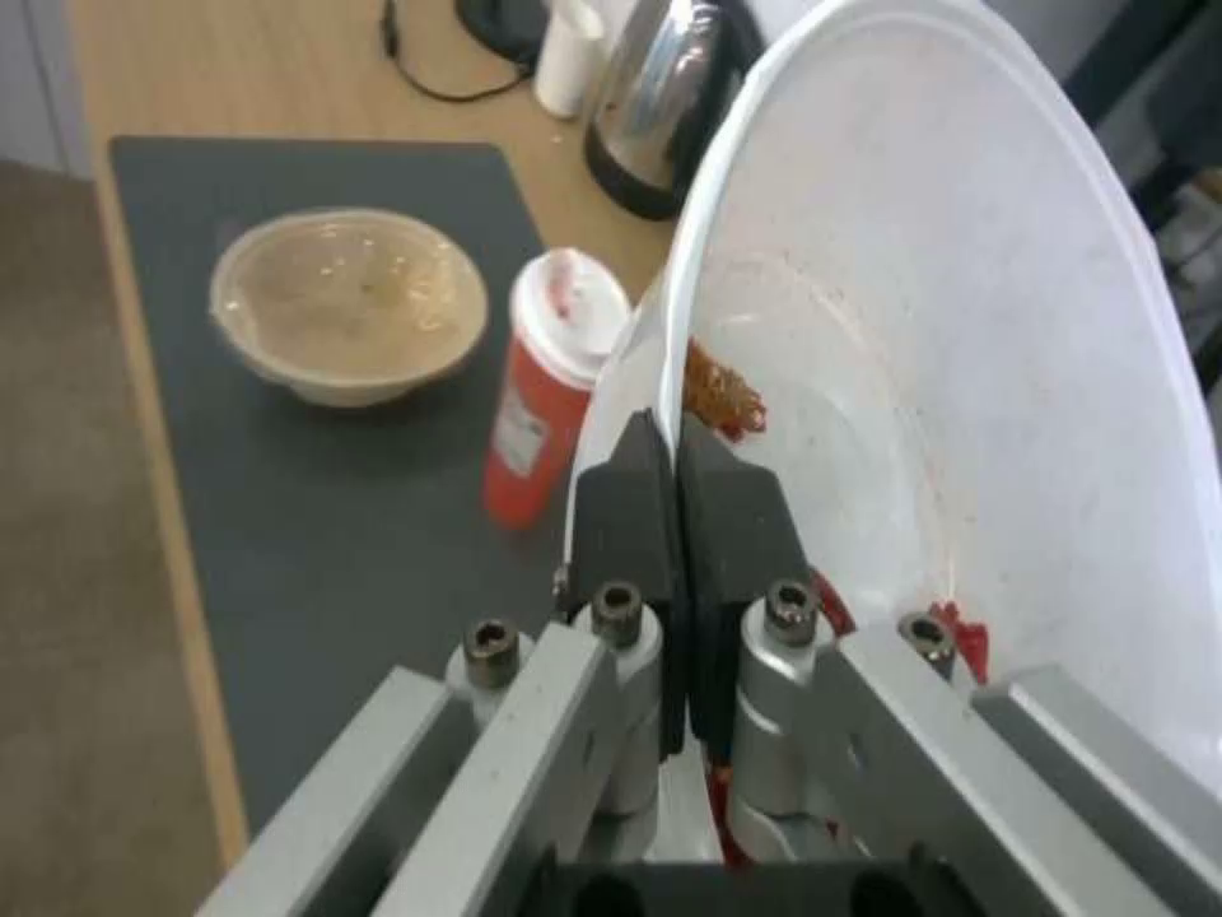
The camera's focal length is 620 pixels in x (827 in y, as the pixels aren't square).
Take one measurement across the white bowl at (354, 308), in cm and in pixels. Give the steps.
Actual span ≈ 21.5 cm
Edges: (210, 308), (486, 308)
Apparent span = 486 - 210 = 276 px
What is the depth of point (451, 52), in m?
0.84
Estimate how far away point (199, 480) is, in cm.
46.5
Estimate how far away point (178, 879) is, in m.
0.97
